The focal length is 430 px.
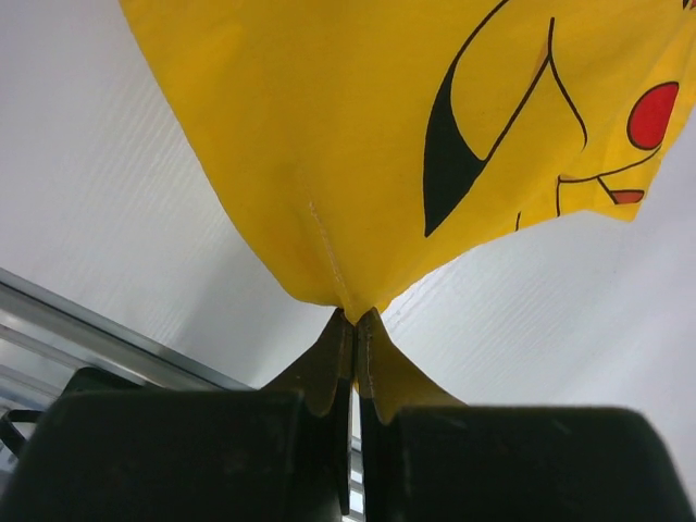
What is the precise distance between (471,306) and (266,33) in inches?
8.02

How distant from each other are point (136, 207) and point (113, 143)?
3.6 cm

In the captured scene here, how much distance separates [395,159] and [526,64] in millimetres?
80

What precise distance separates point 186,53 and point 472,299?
21.9 centimetres

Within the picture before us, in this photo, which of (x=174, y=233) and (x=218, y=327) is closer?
(x=174, y=233)

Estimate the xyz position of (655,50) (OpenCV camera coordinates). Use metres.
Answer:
(0.155, -0.109, 0.216)

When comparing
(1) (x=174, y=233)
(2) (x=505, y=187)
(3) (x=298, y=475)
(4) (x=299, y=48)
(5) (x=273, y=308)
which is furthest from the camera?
(5) (x=273, y=308)

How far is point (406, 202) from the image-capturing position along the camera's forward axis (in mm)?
213

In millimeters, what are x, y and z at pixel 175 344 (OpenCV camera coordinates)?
(-118, 55, 280)

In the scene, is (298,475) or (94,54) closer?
(298,475)

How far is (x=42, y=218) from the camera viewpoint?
0.778ft

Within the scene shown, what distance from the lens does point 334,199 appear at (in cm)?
20.0

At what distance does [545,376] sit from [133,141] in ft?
1.05

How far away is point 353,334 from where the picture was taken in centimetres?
11.3

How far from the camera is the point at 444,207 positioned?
22.1 cm

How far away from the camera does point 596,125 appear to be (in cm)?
22.6

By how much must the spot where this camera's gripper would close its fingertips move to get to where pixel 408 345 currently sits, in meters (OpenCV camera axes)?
(0.037, 0.039, 0.148)

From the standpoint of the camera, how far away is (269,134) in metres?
0.20

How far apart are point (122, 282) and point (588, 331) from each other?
319 mm

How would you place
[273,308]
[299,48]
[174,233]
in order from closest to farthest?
1. [299,48]
2. [174,233]
3. [273,308]

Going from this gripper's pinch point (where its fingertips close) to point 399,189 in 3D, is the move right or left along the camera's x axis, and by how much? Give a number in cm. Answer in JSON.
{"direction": "right", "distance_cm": 2.2}

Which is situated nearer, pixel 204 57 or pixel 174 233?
pixel 204 57

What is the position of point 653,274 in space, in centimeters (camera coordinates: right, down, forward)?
(20.8, 0.9, 29.1)

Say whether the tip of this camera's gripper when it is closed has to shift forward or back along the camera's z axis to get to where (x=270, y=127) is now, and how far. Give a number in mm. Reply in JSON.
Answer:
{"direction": "forward", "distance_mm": 53}

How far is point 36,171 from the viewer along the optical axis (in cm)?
22.6

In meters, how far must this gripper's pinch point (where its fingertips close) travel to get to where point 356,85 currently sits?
0.11

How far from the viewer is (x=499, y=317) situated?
0.965ft
